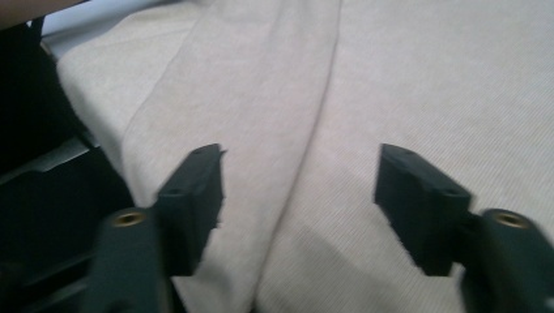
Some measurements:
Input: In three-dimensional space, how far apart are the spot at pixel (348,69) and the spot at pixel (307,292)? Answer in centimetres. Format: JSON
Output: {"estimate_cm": 16.8}
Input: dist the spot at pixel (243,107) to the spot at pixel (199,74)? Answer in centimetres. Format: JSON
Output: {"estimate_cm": 6.3}
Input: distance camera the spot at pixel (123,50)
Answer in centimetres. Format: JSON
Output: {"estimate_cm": 27.8}
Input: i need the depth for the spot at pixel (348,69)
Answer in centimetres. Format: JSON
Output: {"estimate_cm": 21.9}
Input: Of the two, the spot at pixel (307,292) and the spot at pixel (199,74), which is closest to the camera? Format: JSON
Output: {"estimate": "spot at pixel (307,292)"}
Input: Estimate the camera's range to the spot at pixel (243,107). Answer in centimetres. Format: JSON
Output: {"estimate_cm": 19.4}
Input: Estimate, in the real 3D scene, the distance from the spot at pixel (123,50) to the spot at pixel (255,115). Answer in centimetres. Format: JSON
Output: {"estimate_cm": 18.2}
